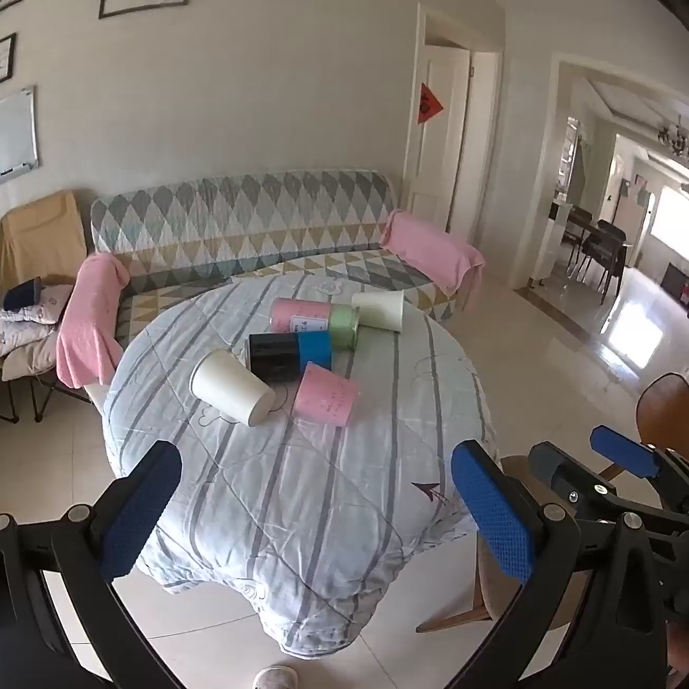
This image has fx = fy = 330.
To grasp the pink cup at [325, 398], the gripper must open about 64 millimetres.
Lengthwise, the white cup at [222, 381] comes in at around 102 millimetres.
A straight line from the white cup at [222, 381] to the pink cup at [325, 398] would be 120 millimetres long.
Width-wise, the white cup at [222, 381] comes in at 59 millimetres.
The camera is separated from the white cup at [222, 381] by 365 millimetres.
